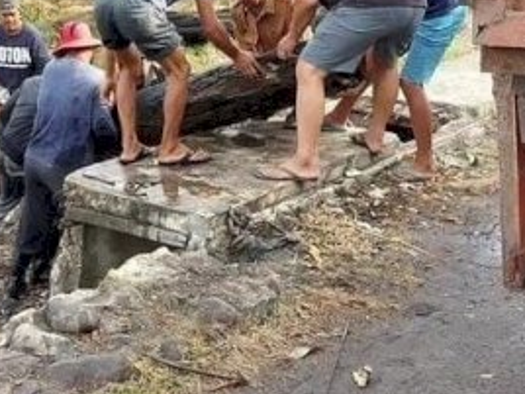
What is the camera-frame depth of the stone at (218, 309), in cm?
482.0
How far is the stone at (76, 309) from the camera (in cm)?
471.9
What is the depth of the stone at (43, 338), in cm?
454.7
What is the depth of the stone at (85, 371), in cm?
423.8
